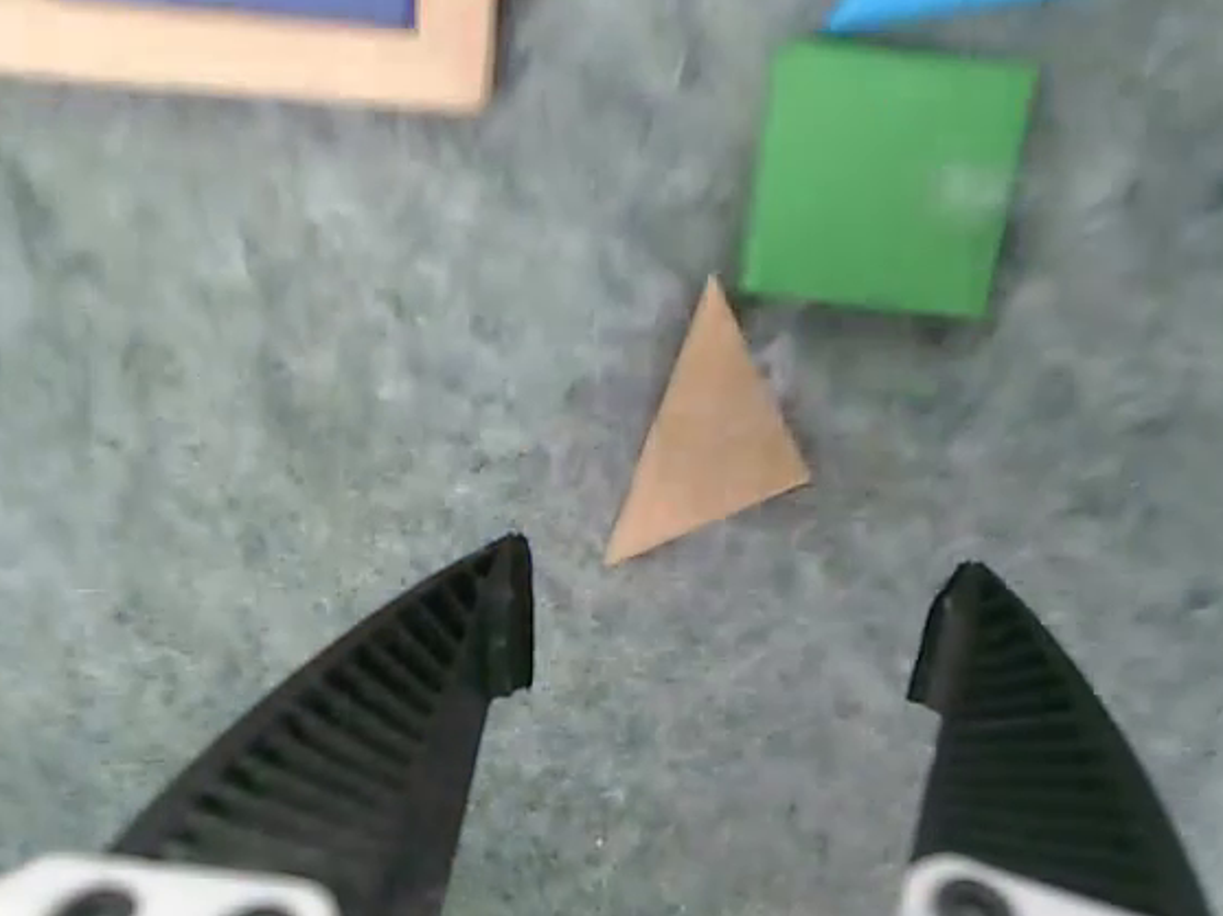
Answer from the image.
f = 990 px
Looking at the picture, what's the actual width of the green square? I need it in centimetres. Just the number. 3.6
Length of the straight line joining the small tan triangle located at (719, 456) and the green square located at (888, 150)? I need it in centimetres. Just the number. 5.1
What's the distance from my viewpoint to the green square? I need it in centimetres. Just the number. 13.7
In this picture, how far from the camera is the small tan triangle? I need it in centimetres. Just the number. 15.4
